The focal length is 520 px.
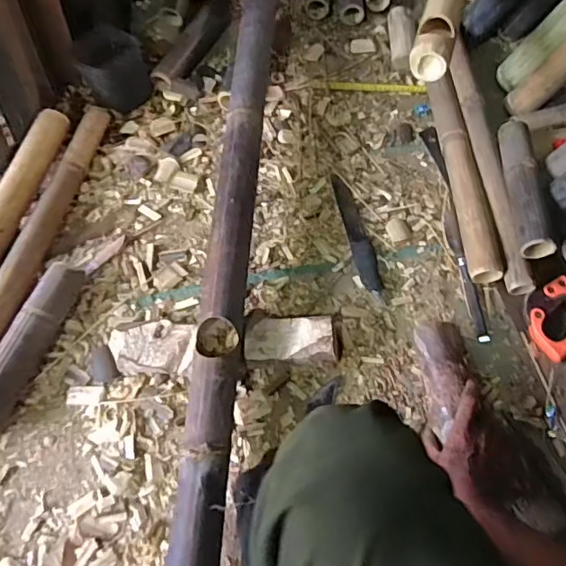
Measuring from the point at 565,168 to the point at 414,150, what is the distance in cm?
29.3

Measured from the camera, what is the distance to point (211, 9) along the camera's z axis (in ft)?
3.999

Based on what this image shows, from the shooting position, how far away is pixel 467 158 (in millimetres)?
874

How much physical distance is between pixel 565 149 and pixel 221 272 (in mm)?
588

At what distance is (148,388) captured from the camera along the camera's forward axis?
2.714ft

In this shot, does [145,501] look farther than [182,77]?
No

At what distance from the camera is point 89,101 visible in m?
1.129

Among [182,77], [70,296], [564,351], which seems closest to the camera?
[564,351]

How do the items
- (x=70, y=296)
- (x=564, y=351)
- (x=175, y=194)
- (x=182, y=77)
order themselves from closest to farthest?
(x=564, y=351) < (x=70, y=296) < (x=175, y=194) < (x=182, y=77)

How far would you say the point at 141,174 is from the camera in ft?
3.335

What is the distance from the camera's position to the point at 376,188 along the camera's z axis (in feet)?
3.103

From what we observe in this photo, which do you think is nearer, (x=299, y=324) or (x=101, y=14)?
(x=299, y=324)

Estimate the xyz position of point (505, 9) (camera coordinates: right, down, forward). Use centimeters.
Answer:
(45.4, -56.0, 96.0)

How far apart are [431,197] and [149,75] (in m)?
0.635

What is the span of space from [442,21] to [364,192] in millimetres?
319

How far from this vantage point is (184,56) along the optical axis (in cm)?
110.8

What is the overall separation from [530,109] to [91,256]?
843mm

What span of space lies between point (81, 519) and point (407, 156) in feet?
2.565

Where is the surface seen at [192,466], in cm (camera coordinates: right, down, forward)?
(-10.5, 22.1, 68.0)

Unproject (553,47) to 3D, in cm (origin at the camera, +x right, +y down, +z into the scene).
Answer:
(50.3, -44.0, 86.7)

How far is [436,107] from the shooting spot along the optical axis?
964mm

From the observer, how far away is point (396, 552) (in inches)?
11.22

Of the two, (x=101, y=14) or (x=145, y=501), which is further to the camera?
(x=101, y=14)
